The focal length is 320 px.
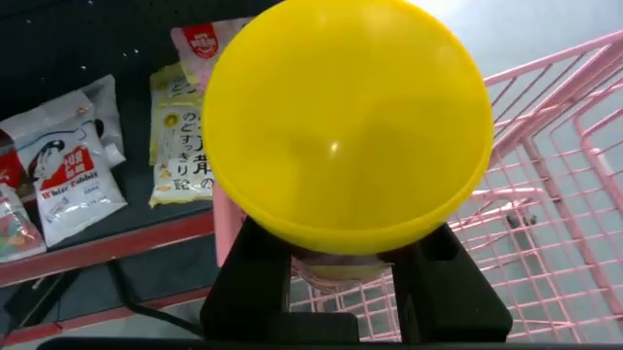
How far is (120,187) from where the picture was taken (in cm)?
50.9

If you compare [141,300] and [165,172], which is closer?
[165,172]

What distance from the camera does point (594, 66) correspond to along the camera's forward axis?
0.951ft

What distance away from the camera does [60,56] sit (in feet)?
1.724

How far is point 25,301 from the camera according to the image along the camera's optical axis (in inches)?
33.48

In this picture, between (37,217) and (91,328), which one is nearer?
(37,217)

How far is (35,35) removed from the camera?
0.488m

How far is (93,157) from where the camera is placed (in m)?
0.492

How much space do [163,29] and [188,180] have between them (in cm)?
25.2

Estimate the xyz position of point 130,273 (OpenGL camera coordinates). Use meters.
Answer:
(-0.487, -0.259, -0.870)

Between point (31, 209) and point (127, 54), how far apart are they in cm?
29.0

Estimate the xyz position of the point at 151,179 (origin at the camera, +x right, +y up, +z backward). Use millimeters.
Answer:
(-251, -2, -506)

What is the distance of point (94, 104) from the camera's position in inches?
21.21

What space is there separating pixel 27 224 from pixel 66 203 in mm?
74

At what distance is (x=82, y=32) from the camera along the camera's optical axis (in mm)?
497

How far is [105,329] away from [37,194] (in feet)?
1.968

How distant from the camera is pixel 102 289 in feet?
2.868

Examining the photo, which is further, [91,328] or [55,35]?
[91,328]

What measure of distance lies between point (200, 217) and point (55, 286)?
0.683 meters

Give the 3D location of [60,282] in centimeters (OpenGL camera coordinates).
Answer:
(-67.8, -28.3, -87.3)

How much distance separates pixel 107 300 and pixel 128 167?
548mm
